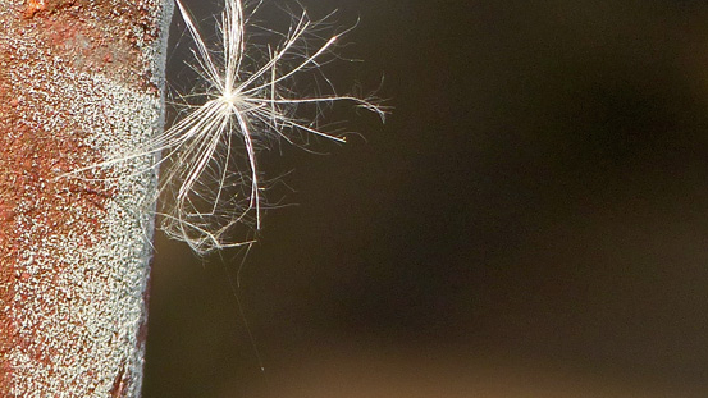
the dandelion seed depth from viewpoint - 5.8 cm
